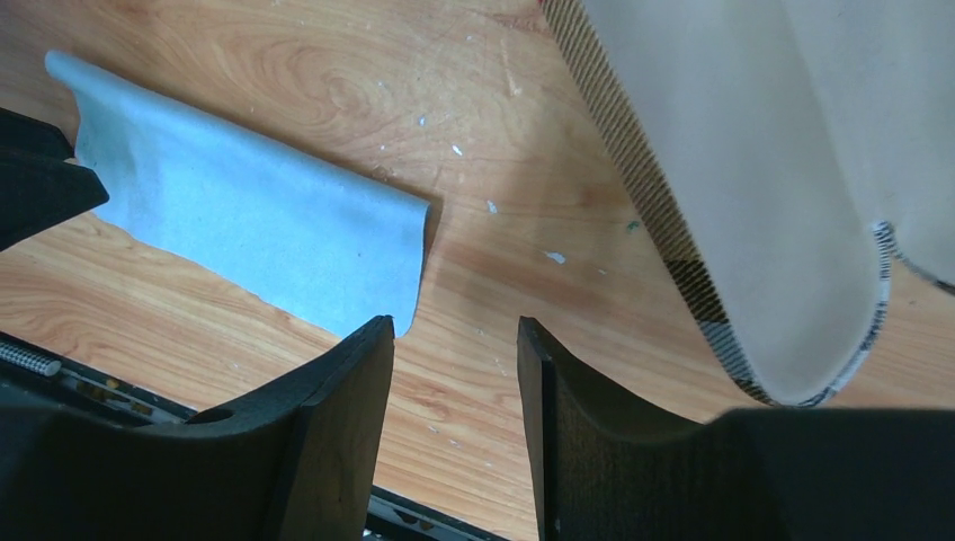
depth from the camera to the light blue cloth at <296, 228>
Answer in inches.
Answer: roughly 6.9 in
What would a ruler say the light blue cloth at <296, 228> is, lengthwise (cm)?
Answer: roughly 14.3 cm
